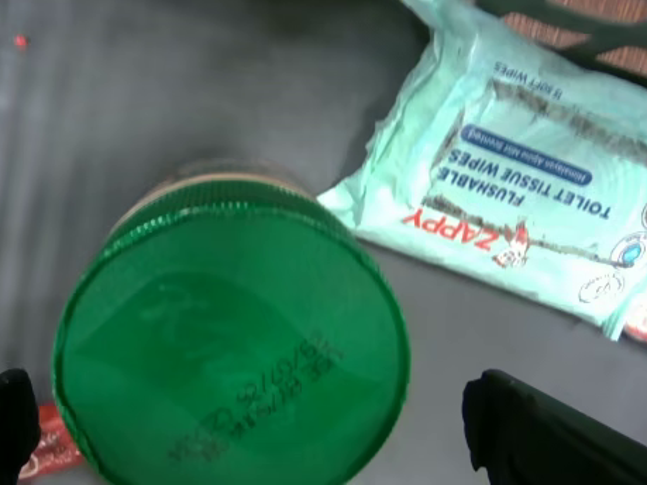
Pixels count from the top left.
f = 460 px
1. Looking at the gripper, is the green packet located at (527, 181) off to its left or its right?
right
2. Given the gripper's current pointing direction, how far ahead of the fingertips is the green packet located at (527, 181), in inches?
2.3 in forward.
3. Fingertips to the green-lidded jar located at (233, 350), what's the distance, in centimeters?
2.4 cm.
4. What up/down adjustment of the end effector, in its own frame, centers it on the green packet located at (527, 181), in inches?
1.0 in up.
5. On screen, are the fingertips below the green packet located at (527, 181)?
Yes.
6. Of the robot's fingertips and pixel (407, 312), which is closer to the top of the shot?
Pixel (407, 312).
